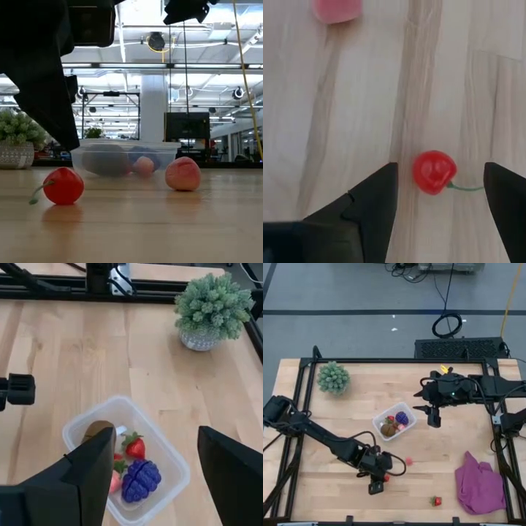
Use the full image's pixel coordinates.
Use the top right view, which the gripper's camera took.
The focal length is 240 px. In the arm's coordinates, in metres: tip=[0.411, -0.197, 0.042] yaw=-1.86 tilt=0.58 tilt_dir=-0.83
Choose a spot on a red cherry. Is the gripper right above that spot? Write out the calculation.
Red cherry: pixel (433, 173)
Where the gripper would land: (423, 173)
Offset right in the image ≈ 0.005 m
Offset up in the image ≈ 0.000 m
Image right, in the arm's axes = (cos(yaw), sin(yaw)) = (cos(-1.86), sin(-1.86)) = (-0.285, -0.958)
Image up, in the arm's axes = (-sin(yaw), cos(yaw)) = (0.958, -0.285)
Move = offset right × image right + offset up × image up = 0.005 × (-0.285, -0.958) + 0.000 × (0.958, -0.285) = (-0.001, -0.005) m
Goal = tip + move = (0.411, -0.197) + (-0.001, -0.005) = (0.410, -0.202) m
Length of the move = √((-0.001)² + (-0.005)²) = 0.005 m
Lined up (within 0.02 m)? 0.005 < 0.02, so yes
